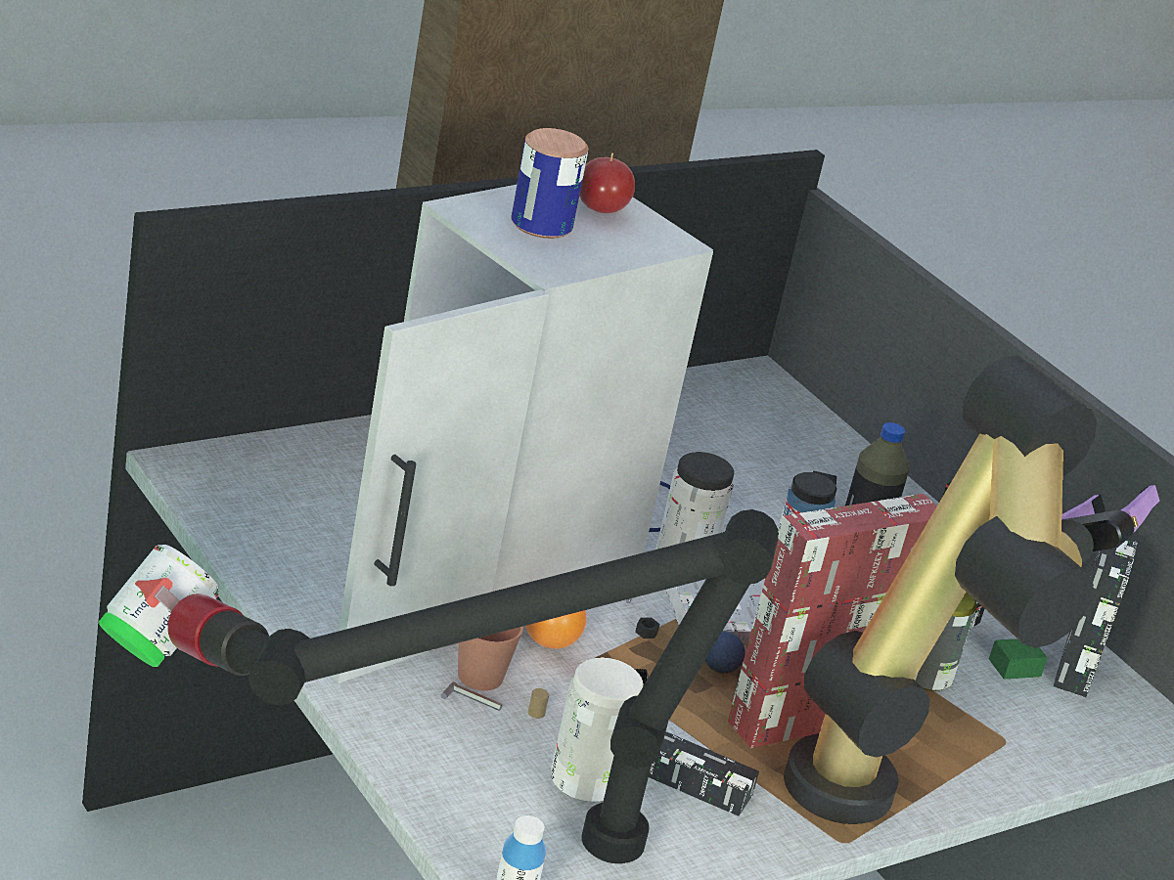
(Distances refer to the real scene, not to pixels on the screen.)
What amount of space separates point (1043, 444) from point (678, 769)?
0.55 meters

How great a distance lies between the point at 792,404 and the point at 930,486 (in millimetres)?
271

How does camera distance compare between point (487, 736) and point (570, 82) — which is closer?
point (487, 736)

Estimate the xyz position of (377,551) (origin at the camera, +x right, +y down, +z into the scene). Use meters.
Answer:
(-0.236, 0.126, 2.619)

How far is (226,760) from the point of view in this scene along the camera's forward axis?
343.1cm

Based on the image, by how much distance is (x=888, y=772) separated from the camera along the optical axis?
267.7 centimetres

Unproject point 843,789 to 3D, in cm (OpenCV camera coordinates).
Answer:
(29.1, 39.6, 263.6)

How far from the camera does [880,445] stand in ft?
10.19

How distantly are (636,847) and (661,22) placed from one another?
167.0 centimetres

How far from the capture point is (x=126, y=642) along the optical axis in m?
2.48

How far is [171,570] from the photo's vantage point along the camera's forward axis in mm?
2479

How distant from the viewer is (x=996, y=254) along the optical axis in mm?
5580

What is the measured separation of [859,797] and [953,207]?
3.35 m

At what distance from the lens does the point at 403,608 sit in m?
2.70

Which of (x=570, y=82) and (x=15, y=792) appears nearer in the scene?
(x=15, y=792)

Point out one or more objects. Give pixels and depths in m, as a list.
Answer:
- box [818,605]: 2.648 m

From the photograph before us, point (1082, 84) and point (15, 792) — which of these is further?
point (1082, 84)

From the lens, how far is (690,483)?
2951 mm
